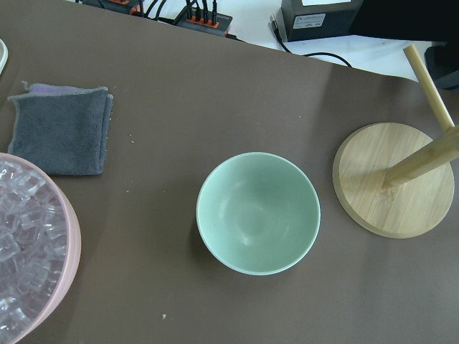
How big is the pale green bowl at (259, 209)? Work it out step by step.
True size: about 13.3 cm
Edge pixels: (196, 213), (319, 213)
Apparent size = 319 - 196 = 123 px
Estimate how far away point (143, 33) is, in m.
0.491
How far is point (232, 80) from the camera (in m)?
0.468
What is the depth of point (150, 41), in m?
0.487
